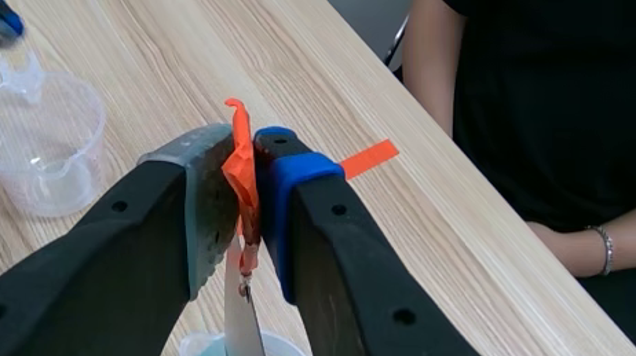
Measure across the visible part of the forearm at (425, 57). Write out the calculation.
Actual size ~ 7.3 cm
Opposite edges: (404, 55), (457, 61)
Size in the image = sqrt((457 - 404)**2 + (61 - 55)**2) = 53 px
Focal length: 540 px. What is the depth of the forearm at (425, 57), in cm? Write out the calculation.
Distance = focal length * actual size / size in the image = 540 * 7.3 / 53 = 74.4 cm
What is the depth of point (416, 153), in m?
0.55
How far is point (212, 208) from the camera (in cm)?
11.7
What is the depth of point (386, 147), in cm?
54.4
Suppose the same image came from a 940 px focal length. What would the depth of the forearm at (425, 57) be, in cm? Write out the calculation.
Distance = focal length * actual size / size in the image = 940 * 7.3 / 53 = 129.5 cm
